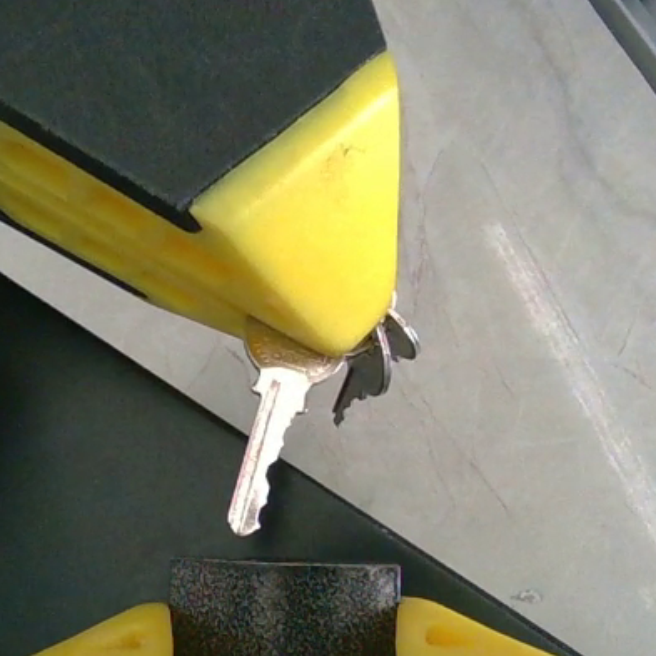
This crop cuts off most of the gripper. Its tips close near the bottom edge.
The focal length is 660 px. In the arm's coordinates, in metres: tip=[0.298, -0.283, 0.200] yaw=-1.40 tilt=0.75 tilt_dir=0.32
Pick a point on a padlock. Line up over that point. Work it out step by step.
Padlock: at (284, 648)
Where the gripper would land: (286, 645)
Gap right in the picture ≈ 0.001 m
Gap up in the picture ≈ 0.000 m
Picture right, in the arm's axes = (cos(yaw), sin(yaw)) = (cos(-1.40), sin(-1.40)) = (0.170, -0.985)
Picture up, in the arm's axes = (-sin(yaw), cos(yaw)) = (0.985, 0.170)
Move = gap right × picture right + gap up × picture up = 0.001 × (0.170, -0.985) + 0.000 × (0.985, 0.170) = (0.000, -0.001) m
Goal = tip + move = (0.298, -0.283) + (0.000, -0.001) = (0.298, -0.284) m
Length of the move = √(0.000² + (-0.001)²) = 0.001 m
Lined up to begin with (within 0.02 m)? 0.001 < 0.02, so yes
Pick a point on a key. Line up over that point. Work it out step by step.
Key: at (264, 443)
Where the gripper would land: (286, 645)
Gap right in the picture ≈ -0.002 m
Gap up in the picture ≈ 0.028 m
Picture right, in the arm's axes = (cos(yaw), sin(yaw)) = (cos(-1.40), sin(-1.40)) = (0.170, -0.985)
Picture up, in the arm's axes = (-sin(yaw), cos(yaw)) = (0.985, 0.170)
Move = gap right × picture right + gap up × picture up = -0.002 × (0.170, -0.985) + 0.028 × (0.985, 0.170) = (0.027, 0.007) m
Goal = tip + move = (0.298, -0.283) + (0.027, 0.007) = (0.325, -0.276) m
Length of the move = √(0.027² + 0.007²) = 0.028 m
Lined up to begin with (within 0.02 m)? 0.028 ≥ 0.02, so no
